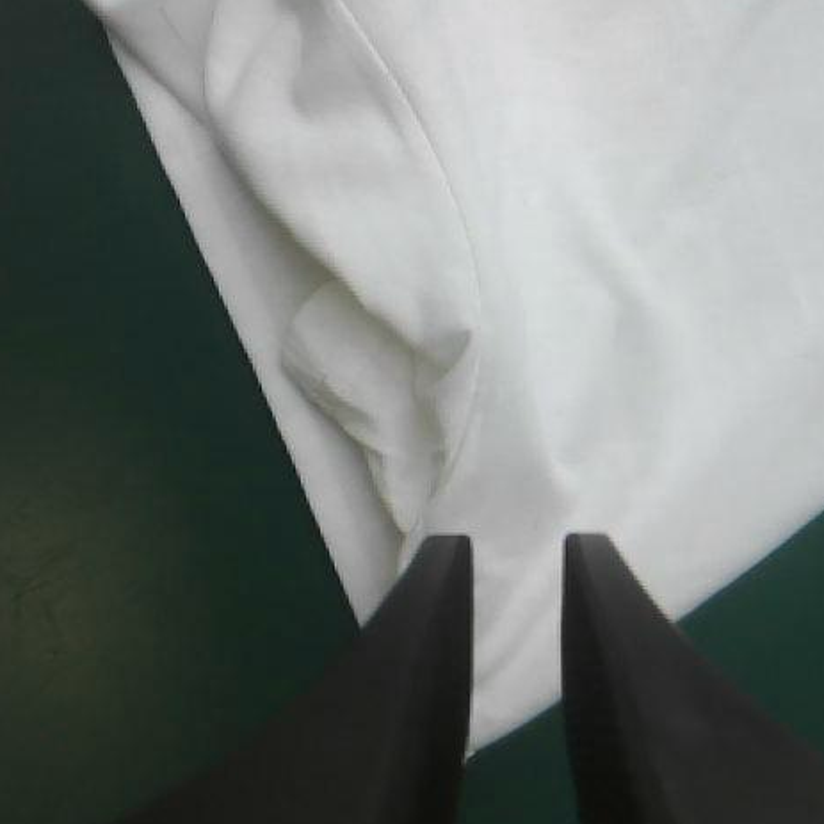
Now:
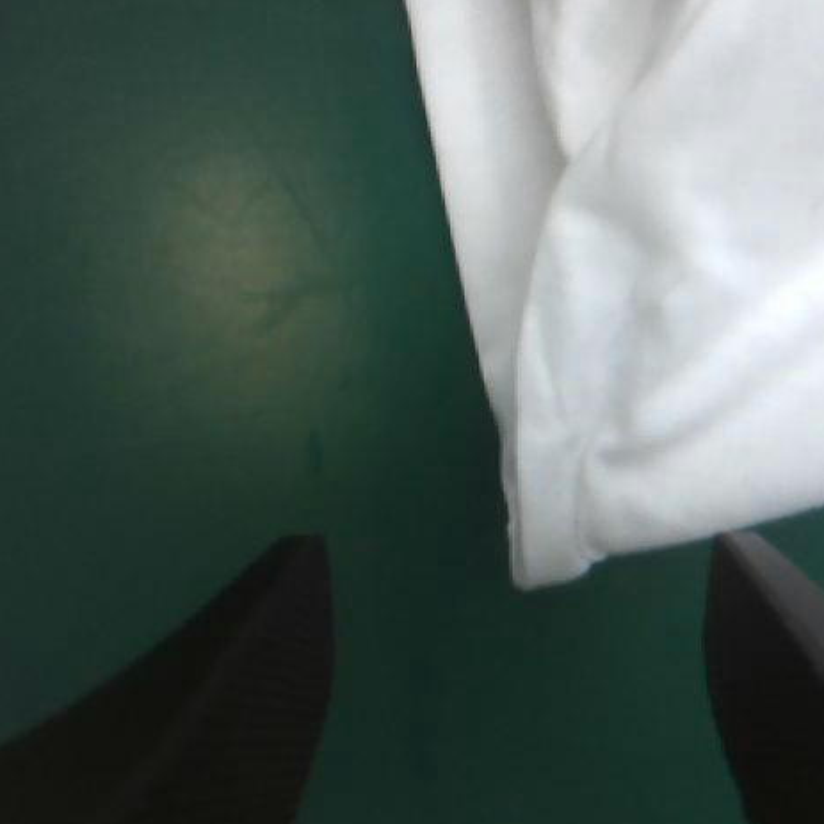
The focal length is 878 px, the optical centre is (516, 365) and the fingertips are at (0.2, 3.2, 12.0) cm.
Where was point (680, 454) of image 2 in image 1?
[502, 674]
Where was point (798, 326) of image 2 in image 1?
[546, 586]
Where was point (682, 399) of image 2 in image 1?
[496, 642]
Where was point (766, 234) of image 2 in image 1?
[515, 547]
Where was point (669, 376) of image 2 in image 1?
[485, 632]
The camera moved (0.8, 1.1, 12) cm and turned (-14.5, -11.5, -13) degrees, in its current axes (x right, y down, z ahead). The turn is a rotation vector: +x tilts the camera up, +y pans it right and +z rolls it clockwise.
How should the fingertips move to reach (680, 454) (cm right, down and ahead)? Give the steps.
Same point in image 1: (502, 674)
Lens distortion: small
Without the rotation = (502, 674) rotated by (14.5, 11.5, 13) degrees = (633, 452)
Shift in x = 633 - 680 = -47 px
Pixels from centre = 633 - 516 = 117 px
Depth = (focal length * move right - pixels from centre * move ahead) / shift = (878 * 0.8 - 117 * 12) / (-47) = (702.4 - 1404) / (-47) = -701.6 / (-47) = 14.9 cm
Right of the camera = (x - centre x) * depth / focal length = (680 - 516) * 14.9 / 878 = 2.8 cm
Down from the camera = (y - centre y) * depth / focal length = (454 - 365) * 14.9 / 878 = 1.5 cm
From the fingertips = (right, down, depth) - fingertips = (2.8, 1.5, 14.9) - (0.2, 3.2, 12.0) = (2.6, -1.7, 2.9) cm
If I closed now, would that point be between the fingertips? no
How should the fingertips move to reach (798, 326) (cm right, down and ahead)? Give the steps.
Same point in image 1: (546, 586)
Lens distortion: small
Without the rotation = (546, 586) rotated by (14.5, 11.5, 13) degrees = (696, 384)
Shift in x = 696 - 798 = -102 px
Pixels from centre = 696 - 516 = 180 px
Depth = (focal length * move right - pixels from centre * move ahead) / shift = (878 * 0.8 - 180 * 12) / (-102) = (702.4 - 2160) / (-102) = -1457.6 / (-102) = 14.3 cm
Right of the camera = (x - centre x) * depth / focal length = (798 - 516) * 14.3 / 878 = 4.6 cm
Down from the camera = (y - centre y) * depth / focal length = (326 - 365) * 14.3 / 878 = -0.6 cm
From the fingertips = (right, down, depth) - fingertips = (4.6, -0.6, 14.3) - (0.2, 3.2, 12.0) = (4.4, -3.8, 2.3) cm
If I closed now, would that point be between the fingertips? no
